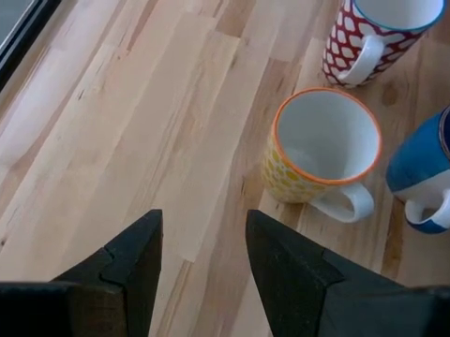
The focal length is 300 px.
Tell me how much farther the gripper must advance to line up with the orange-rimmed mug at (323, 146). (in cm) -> 20.2 cm
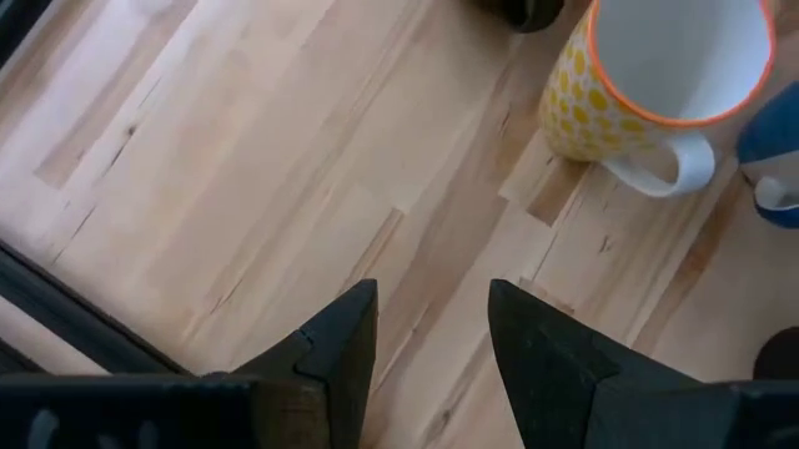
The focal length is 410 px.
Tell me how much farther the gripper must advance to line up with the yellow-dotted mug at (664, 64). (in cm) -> 16.1 cm
